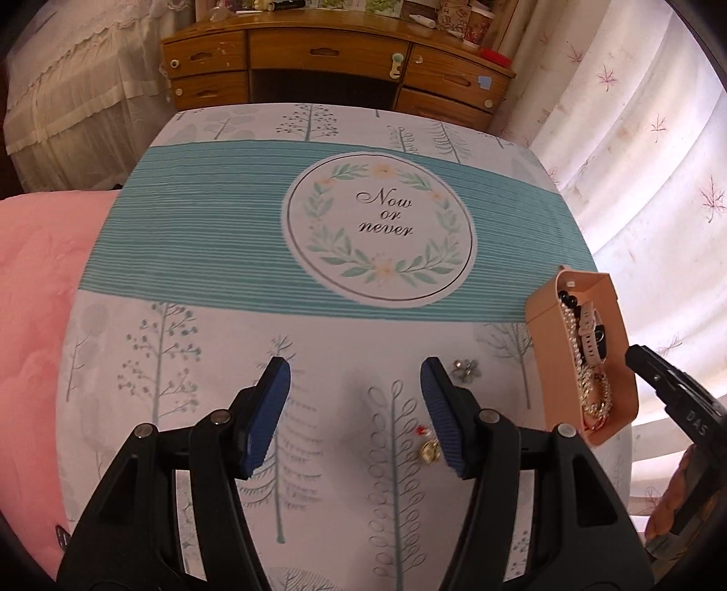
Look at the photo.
The gold earring near (430,453) lies at roughly 7 inches from the camera.
Measured from the camera, the small flower-shaped brooch near (466,367) is 8 inches away.
The bench near (191,255) is at a depth of 9 inches.
Looking at point (126,281) and point (231,82), the one further back is point (231,82).
